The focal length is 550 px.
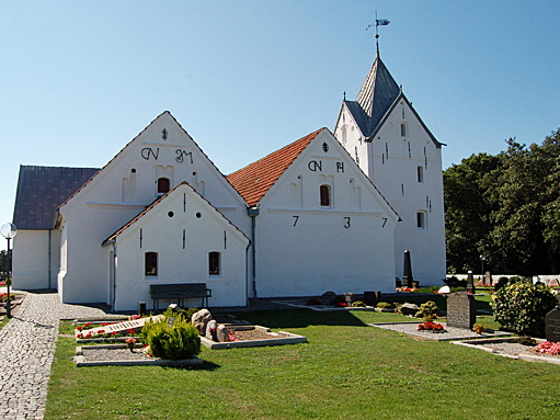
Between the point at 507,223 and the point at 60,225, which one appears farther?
the point at 507,223

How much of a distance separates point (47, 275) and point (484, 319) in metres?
26.7

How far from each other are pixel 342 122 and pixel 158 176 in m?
19.3

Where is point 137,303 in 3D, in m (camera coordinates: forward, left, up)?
(20.90, 5.45, -3.56)

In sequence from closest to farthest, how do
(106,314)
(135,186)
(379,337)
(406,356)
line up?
(406,356)
(379,337)
(106,314)
(135,186)

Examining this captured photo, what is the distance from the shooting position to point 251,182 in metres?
32.3

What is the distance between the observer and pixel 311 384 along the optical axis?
889cm

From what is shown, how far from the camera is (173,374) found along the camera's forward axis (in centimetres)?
939

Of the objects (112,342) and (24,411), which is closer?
(24,411)

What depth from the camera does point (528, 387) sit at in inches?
354

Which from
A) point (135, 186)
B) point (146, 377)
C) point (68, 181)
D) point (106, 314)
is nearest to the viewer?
point (146, 377)

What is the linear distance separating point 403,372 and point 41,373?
6333mm

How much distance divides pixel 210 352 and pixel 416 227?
28535 millimetres

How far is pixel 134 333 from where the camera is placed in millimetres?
13751

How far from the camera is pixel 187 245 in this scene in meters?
21.8

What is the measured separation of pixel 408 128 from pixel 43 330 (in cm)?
2949

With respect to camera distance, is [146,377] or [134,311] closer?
[146,377]

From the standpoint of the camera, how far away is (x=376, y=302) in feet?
75.6

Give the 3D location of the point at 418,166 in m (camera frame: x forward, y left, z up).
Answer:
(38.61, -9.61, 3.06)

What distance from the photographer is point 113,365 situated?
397 inches

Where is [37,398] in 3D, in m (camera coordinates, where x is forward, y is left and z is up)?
(7.59, 3.38, -2.63)

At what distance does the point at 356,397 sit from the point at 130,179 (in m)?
18.9

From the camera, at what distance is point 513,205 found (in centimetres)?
5247
